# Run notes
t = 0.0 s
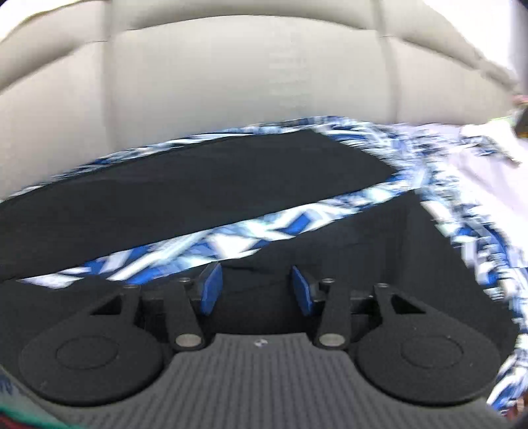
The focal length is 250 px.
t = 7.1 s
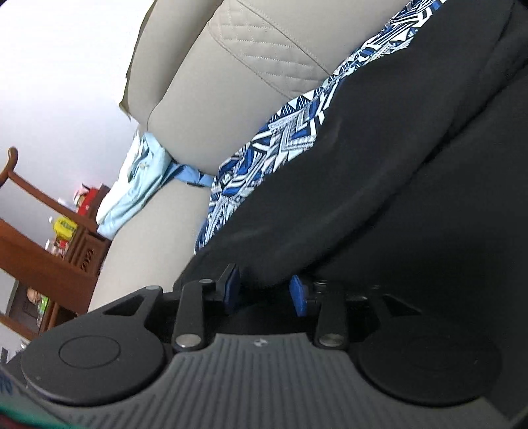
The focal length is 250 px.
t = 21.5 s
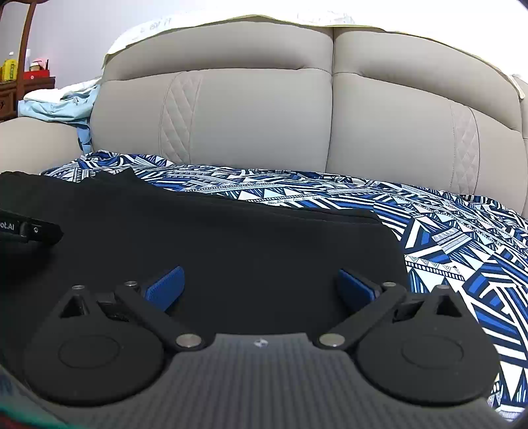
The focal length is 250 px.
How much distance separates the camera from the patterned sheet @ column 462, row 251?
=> 7.4 in.
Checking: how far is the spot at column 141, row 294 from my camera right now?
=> 3.4 in.
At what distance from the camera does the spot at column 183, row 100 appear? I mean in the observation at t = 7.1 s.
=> 17.6 in.
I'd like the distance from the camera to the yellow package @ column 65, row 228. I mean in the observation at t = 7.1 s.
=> 38.9 in.
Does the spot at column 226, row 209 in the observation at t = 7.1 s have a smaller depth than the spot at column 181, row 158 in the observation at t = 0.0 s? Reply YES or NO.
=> NO.
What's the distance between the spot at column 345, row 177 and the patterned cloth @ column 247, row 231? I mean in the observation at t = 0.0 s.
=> 5.2 in.
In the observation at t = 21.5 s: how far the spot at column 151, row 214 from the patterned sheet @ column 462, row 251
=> 12.2 in.
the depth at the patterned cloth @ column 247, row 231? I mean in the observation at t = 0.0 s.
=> 8.0 in.
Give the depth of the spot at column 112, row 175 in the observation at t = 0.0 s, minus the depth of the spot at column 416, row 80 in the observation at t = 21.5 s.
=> -5.0 in.
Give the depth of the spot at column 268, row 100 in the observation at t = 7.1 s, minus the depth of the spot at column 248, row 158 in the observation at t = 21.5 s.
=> -4.0 in.
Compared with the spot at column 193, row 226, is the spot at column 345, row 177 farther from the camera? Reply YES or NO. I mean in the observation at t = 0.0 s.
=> YES.
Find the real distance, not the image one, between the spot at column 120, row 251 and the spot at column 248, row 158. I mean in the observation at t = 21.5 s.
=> 14.6 in.
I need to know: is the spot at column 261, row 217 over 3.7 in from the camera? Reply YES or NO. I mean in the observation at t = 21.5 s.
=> YES.
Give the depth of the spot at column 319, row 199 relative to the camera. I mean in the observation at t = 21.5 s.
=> 11.3 in.
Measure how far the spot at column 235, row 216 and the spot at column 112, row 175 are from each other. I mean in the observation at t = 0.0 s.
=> 8.1 in.
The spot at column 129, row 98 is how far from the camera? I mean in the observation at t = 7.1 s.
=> 19.3 in.
